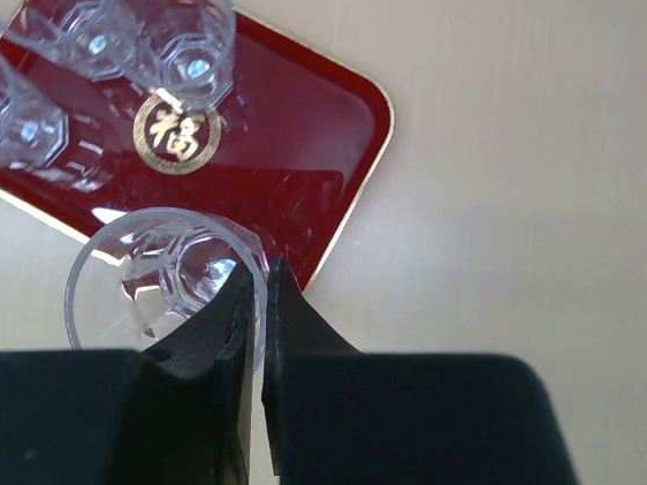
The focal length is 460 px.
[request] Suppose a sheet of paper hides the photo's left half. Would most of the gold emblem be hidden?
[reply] yes
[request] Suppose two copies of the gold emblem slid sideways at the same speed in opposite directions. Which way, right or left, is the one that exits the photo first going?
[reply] left
